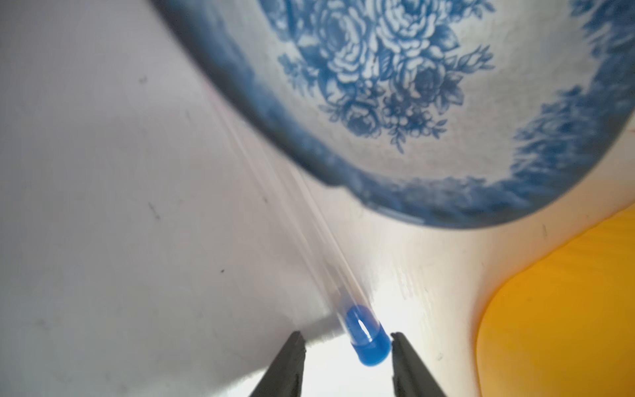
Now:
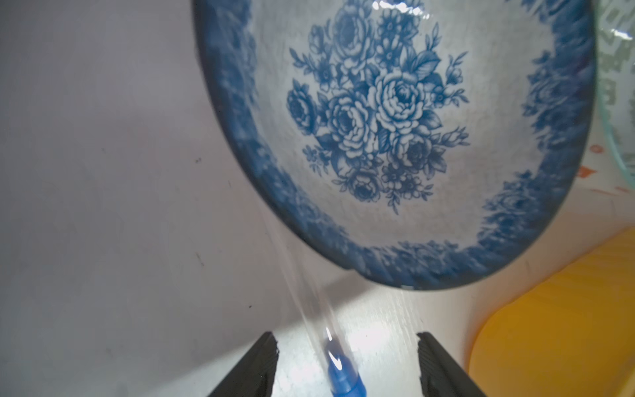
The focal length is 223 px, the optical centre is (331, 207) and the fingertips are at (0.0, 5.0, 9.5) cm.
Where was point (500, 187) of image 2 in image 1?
[536, 112]
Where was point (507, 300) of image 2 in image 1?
[520, 269]
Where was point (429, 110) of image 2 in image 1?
[443, 26]
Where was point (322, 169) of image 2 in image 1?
[306, 90]
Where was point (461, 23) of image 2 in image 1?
out of view
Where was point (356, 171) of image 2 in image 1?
[351, 99]
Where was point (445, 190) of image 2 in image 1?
[462, 125]
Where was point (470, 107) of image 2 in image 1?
[496, 17]
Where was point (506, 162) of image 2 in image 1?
[544, 82]
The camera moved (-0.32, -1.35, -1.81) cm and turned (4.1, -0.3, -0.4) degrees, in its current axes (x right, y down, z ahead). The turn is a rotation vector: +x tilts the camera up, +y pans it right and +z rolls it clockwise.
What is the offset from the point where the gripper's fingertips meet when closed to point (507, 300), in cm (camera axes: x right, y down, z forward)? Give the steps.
In image 1: (520, 269)
Lens distortion: small
Without the rotation = (520, 269) rotated by (-4.1, 0.3, 0.4) degrees = (526, 288)
Shift in x = 526 - 507 = 19 px
Pixels from centre = 526 - 331 = 195 px
Depth = (focal length × move right - pixels from centre × move ahead) / shift = (223 × (-0.32) - 195 × (-1.81)) / 19 = (-71.36 - (-352.95)) / 19 = 281.59 / 19 = 14.8 cm
Right of the camera ≈ 11.7 cm
Down from the camera ≈ 5.7 cm
From the fingertips = (right, down, depth) - fingertips = (11.7, 5.7, 14.8) - (0.0, 5.0, 9.5) = (11.7, 0.7, 5.3) cm
Between the fingers? no
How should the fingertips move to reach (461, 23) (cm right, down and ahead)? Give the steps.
In image 1: out of view, so can't triangulate
Depth ≈ 10.1 cm
Right of the camera ≈ 5.9 cm
Down from the camera ≈ -7.9 cm
From the fingertips = (right, down, depth) - fingertips = (5.9, -7.9, 10.1) - (0.0, 5.0, 9.5) = (5.9, -12.9, 0.6) cm
Between the fingers? no
